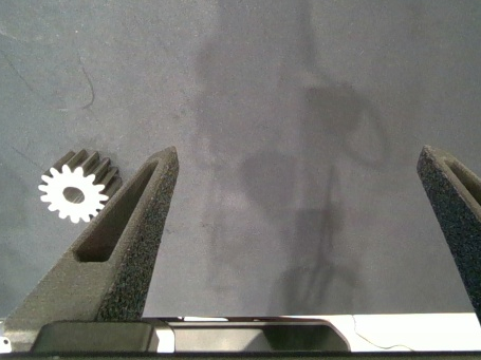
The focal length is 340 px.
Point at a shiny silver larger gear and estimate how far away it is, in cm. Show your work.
Location: (82, 181)
Edges: (54, 210), (106, 158)
Size in the image = √((106 - 54)² + (210 - 158)²) = 74 px
Physical size ≈ 5.4 cm
Distance from the camera = focal length × physical size / size in the image = 340 × 5.4 / 74 = 24.8 cm
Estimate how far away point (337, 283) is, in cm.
35.0
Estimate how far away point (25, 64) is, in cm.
24.0
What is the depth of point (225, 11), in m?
0.23
